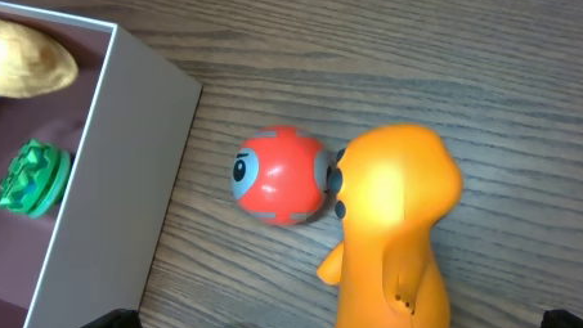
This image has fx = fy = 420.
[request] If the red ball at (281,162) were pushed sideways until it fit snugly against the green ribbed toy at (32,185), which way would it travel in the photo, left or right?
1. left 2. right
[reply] 1
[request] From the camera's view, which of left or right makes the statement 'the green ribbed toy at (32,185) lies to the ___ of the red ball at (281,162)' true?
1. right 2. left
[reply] 2
